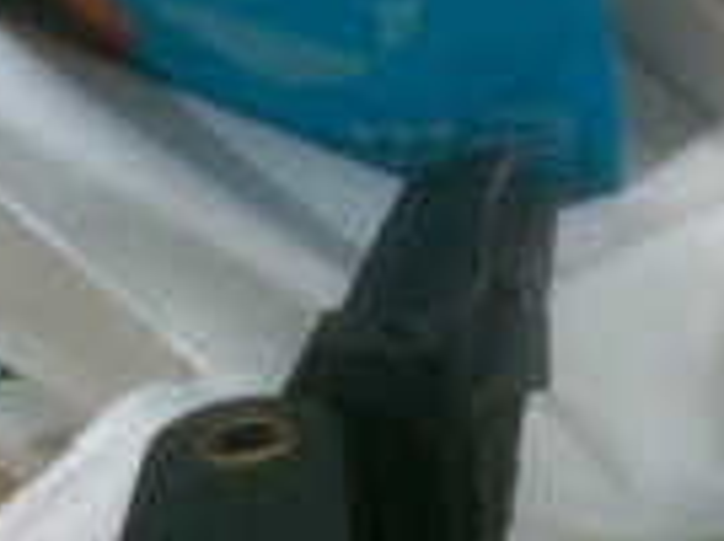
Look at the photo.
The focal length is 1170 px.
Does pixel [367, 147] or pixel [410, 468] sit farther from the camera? pixel [367, 147]
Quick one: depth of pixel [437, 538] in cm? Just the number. 7.4
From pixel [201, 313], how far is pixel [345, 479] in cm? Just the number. 10.1
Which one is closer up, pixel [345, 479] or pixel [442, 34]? pixel [345, 479]
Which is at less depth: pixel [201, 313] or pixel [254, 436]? pixel [254, 436]
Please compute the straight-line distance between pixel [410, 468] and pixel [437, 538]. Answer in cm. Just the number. 0.5
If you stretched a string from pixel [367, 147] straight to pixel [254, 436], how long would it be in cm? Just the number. 11.0
